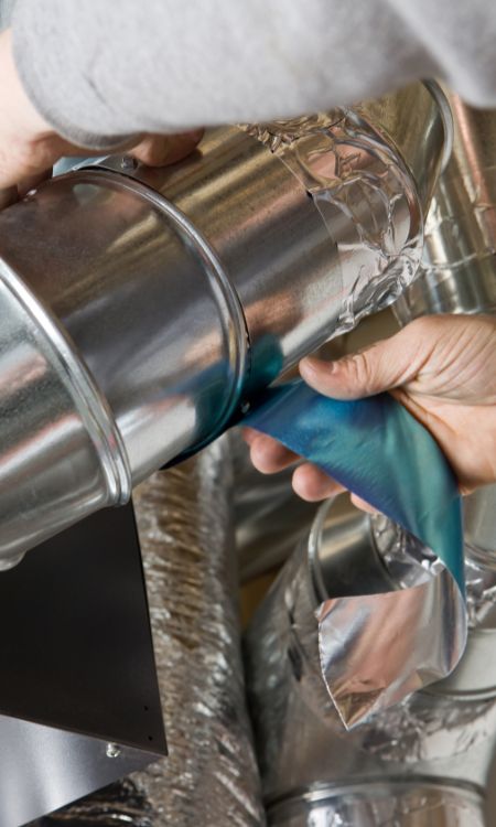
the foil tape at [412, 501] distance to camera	78.0 centimeters
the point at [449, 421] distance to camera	86.0 centimeters
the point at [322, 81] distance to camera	55.1 centimeters
